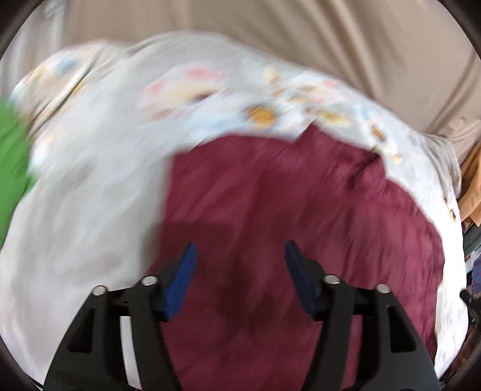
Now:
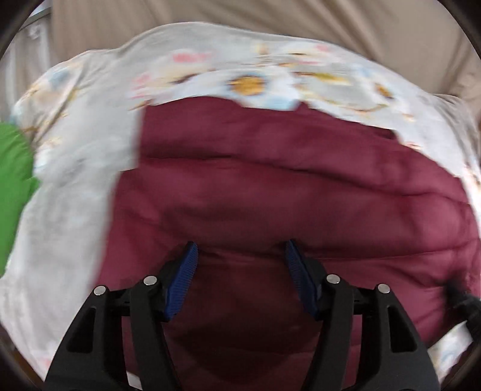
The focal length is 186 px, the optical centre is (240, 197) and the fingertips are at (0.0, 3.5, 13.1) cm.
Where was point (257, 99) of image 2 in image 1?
[267, 131]
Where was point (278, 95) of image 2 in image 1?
[286, 130]
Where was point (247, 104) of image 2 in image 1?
[258, 134]
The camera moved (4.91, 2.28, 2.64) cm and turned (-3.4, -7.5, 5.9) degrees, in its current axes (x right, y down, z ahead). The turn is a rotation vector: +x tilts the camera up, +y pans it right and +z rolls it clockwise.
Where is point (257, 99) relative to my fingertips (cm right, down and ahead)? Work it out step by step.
In image 1: (267, 131)
Lens distortion: noticeable, but triangulation still works here
Corrected for the turn = (267, 131) rotated by (3.4, 7.5, -5.9) degrees = (285, 112)
Disparity in x = 285 - 257 = 28 px
Pixels from centre = 285 - 240 = 45 px
Depth = (focal length * move right - pixels from centre * move ahead) / disparity = (186 * 4.91 - 45 * 2.64) / 28 = (913.26 - 118.8) / 28 = 794.46 / 28 = 28.4 cm
Right of the camera: about 2.9 cm
Down from the camera: about -16.7 cm
From the fingertips = (right, down, depth) - fingertips = (2.9, -16.7, 28.4) - (0.0, 3.5, 13.1) = (2.9, -20.2, 15.3) cm
Between the fingers? no
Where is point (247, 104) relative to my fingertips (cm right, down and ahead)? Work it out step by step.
In image 1: (258, 134)
Lens distortion: small
Corrected for the turn = (258, 134) rotated by (3.4, 7.5, -5.9) degrees = (276, 117)
Disparity in x = 276 - 247 = 29 px
Pixels from centre = 276 - 240 = 36 px
Depth = (focal length * move right - pixels from centre * move ahead) / disparity = (186 * 4.91 - 36 * 2.64) / 29 = (913.26 - 95.04) / 29 = 818.22 / 29 = 28.2 cm
Right of the camera: about 1.1 cm
Down from the camera: about -15.5 cm
From the fingertips = (right, down, depth) - fingertips = (1.1, -15.5, 28.2) - (0.0, 3.5, 13.1) = (1.1, -19.0, 15.1) cm
Between the fingers? no
